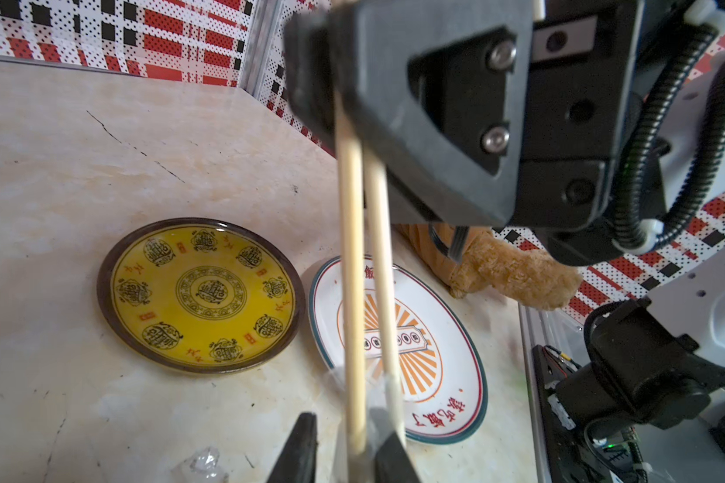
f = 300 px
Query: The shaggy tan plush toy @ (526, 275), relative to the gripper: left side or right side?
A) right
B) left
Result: A
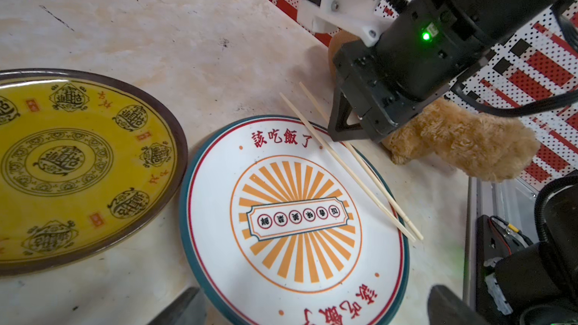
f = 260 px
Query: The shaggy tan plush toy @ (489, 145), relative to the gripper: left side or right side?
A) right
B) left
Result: A
